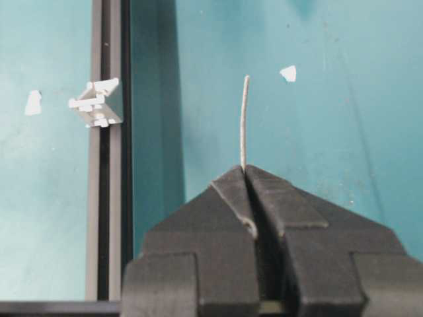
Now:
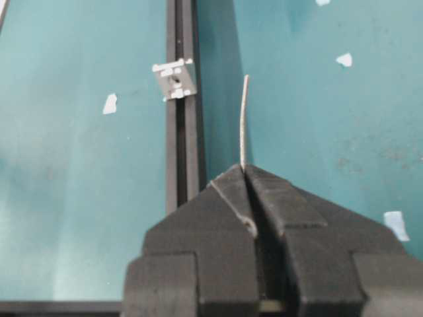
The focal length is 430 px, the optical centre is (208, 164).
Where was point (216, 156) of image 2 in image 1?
[147, 180]
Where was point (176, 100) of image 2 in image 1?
[100, 128]
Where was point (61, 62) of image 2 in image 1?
out of view
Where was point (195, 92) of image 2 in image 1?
[121, 120]
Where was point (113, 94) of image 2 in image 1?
[36, 91]
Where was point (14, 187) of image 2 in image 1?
out of view
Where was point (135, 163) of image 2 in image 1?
[61, 180]
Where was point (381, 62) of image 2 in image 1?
[325, 80]
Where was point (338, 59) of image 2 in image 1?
[281, 72]
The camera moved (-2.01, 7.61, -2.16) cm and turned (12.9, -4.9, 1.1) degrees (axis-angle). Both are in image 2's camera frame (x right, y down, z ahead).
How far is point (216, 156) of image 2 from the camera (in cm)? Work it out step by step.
In image 1: (147, 180)
Lens distortion: small
With the camera's turn undone = (147, 180) rotated by (-12.9, 4.9, -1.1) degrees = (184, 280)
Shift in y = 280 - 156 = 124 px
Pixels from centre = 280 - 164 = 116 px
Depth = (focal length · move down - pixels from centre · move ahead) / shift = (430 · 7.61 - 116 · (-2.16)) / 124 = (3272.3 - (-250.56)) / 124 = 3522.86 / 124 = 28.4 cm
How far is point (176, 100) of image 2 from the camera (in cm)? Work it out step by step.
In image 1: (100, 128)
Lens distortion: small
With the camera's turn undone = (100, 128) rotated by (-12.9, 4.9, -1.1) degrees = (138, 227)
Shift in y = 227 - 100 = 127 px
Pixels from centre = 227 - 164 = 63 px
Depth = (focal length · move down - pixels from centre · move ahead) / shift = (430 · 7.61 - 63 · (-2.16)) / 127 = (3272.3 - (-136.08)) / 127 = 3408.38 / 127 = 26.8 cm
